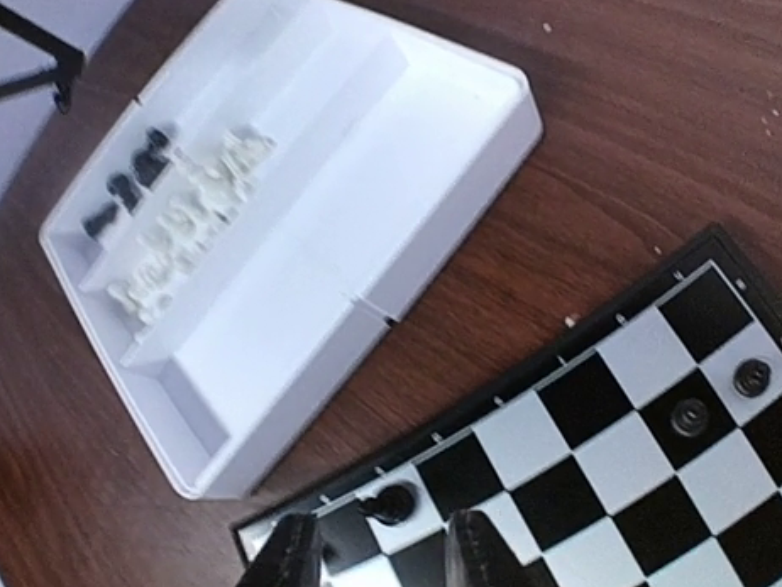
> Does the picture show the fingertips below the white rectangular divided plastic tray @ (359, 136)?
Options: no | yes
yes
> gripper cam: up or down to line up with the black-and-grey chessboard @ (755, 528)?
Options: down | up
down
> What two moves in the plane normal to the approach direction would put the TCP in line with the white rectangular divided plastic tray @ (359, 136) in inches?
left 0.5 inches / up 0.0 inches
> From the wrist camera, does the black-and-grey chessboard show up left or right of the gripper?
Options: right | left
right
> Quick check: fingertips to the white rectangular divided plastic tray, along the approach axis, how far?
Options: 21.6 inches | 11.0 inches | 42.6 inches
11.0 inches
